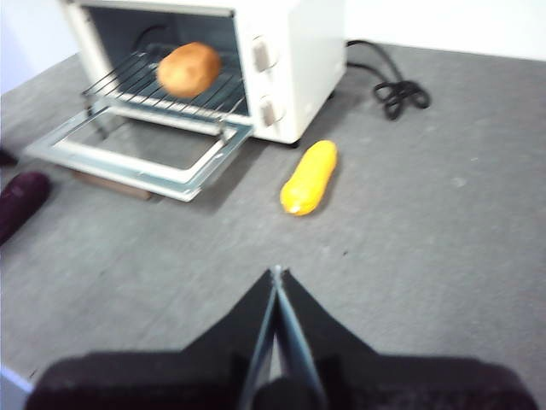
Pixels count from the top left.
Query: Give the pixel coordinates of the cream-white oven.
Result: (303, 50)
Query: Please report the distance between the lens and the orange-brown potato. (in cm) Digits only.
Result: 50
Query: dist the spot at pixel (345, 279) to the spot at pixel (264, 31) in cm? Digits only.
Result: 29
Query: Estimate how far from the lens the table @ (444, 238) is. (in cm) Digits only.
Result: 43
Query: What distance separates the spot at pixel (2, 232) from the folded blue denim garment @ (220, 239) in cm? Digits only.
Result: not in view
